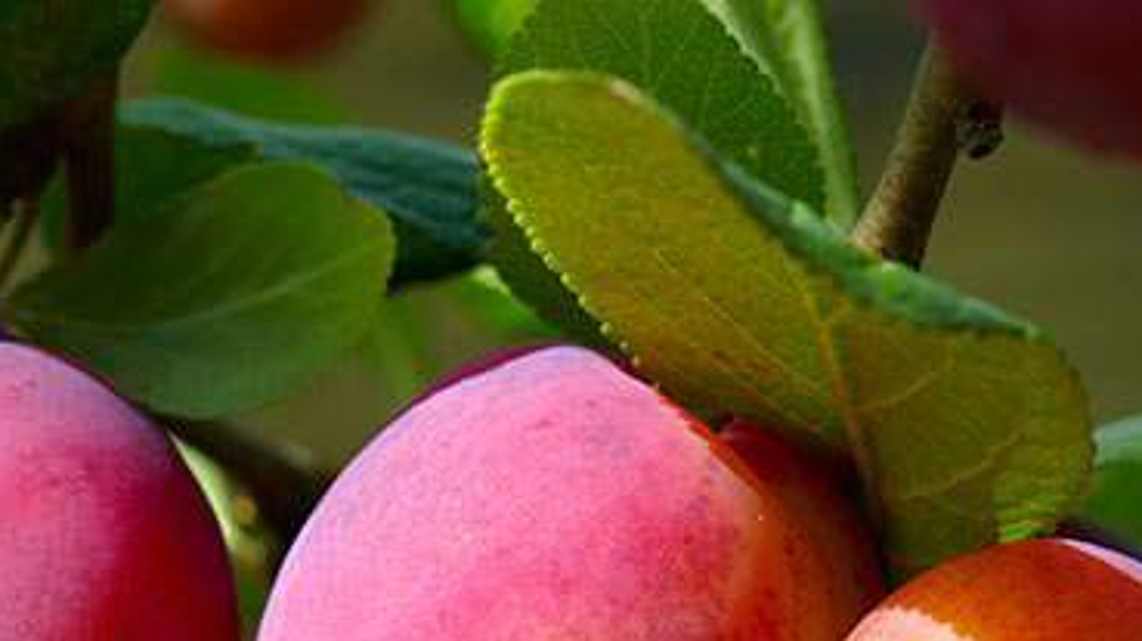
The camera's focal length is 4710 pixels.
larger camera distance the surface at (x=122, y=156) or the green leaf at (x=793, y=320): the surface at (x=122, y=156)
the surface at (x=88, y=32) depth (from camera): 39.3cm
